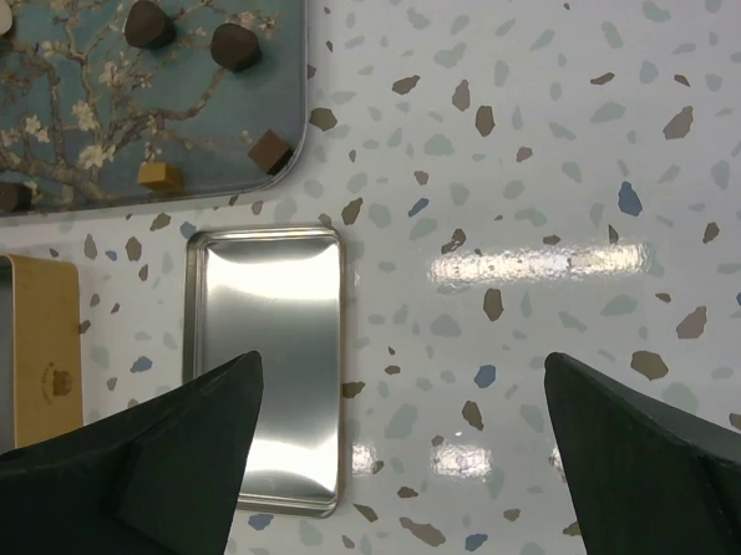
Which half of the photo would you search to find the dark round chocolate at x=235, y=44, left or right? left
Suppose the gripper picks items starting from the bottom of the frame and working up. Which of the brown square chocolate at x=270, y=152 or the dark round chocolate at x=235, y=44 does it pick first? the brown square chocolate
